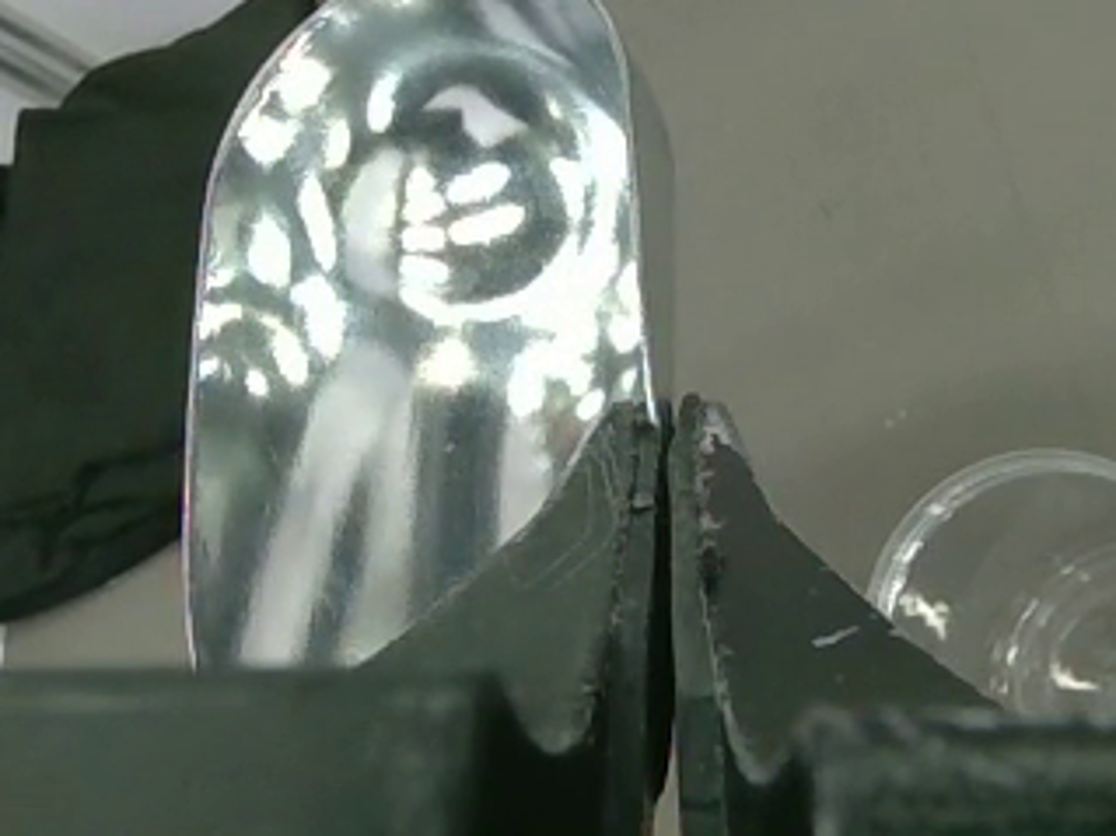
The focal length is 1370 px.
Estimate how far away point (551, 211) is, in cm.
16.1
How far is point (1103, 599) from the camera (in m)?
0.383
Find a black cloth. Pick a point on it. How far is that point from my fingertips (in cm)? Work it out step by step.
Where the fingertips would meet: pixel (666, 440), depth: about 14.9 cm
Black cloth: pixel (75, 236), depth: about 66.6 cm
Ahead = object depth - fingertip depth = 66.6 - 14.9 = 51.7 cm
Right of the fingertips: about -28.6 cm
Down from the fingertips: about -3.3 cm
Straight-line distance = sqrt(ahead^2 + right^2 + down^2) = sqrt(51.7^2 + (-28.6)^2 + (-3.3)^2) = 59.2 cm
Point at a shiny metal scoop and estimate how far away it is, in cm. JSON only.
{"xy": [425, 299], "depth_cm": 16.3}
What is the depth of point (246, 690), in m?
0.034
